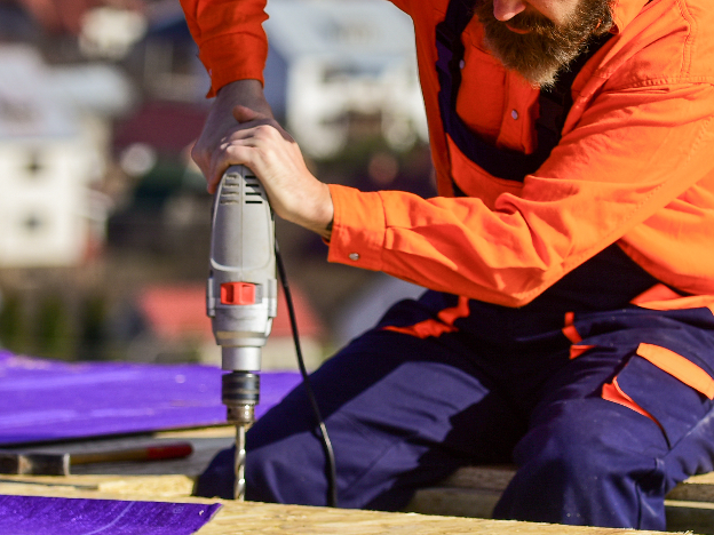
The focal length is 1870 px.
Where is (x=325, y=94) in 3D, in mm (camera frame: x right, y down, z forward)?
(-1013, -5586, 60254)

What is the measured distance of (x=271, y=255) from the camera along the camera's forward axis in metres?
3.32

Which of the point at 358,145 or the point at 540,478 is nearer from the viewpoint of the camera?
the point at 540,478

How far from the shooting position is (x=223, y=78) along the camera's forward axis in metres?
3.77

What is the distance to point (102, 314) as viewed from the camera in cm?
3609

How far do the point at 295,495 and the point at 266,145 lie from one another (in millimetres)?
768

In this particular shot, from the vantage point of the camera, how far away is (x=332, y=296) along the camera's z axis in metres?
36.0

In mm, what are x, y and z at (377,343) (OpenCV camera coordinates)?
(42, 161, 3974)

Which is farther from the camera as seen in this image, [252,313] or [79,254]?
[79,254]

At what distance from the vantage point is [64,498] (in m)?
3.32

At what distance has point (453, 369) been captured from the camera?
3839mm

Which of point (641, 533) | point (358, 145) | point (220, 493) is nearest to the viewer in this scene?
point (641, 533)

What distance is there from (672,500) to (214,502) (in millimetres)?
918

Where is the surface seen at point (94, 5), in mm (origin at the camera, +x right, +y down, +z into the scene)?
(-11067, -11063, 78456)

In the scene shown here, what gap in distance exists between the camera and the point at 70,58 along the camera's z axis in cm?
7064

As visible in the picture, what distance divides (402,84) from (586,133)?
196 feet

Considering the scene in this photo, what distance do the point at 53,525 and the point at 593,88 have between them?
1234 millimetres

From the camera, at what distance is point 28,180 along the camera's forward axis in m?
48.8

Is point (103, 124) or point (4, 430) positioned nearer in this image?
point (4, 430)

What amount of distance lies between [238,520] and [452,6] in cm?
114

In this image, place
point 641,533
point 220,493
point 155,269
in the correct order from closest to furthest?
point 641,533, point 220,493, point 155,269

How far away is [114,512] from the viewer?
10.6 feet

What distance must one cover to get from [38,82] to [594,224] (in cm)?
4835
